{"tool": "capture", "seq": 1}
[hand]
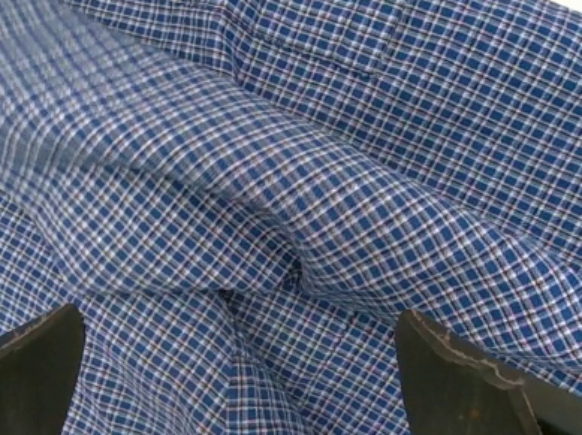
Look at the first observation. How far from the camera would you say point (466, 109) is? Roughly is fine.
Approx. 25 cm
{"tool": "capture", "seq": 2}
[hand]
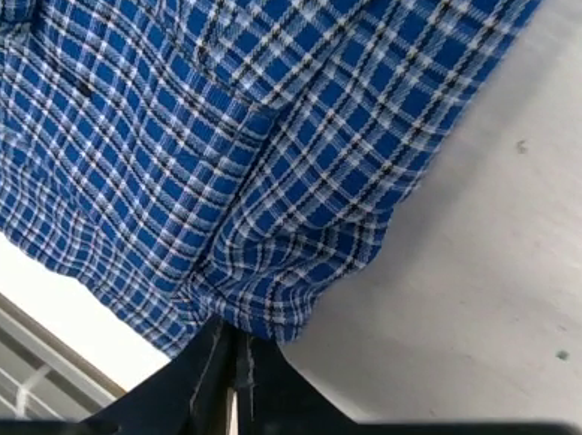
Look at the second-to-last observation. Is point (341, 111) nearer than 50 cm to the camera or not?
Yes
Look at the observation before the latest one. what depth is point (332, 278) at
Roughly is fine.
Approx. 23 cm
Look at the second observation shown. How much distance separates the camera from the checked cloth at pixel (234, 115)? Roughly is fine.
Approx. 11 cm
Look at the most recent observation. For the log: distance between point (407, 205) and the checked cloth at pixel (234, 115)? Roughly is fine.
Approx. 4 cm
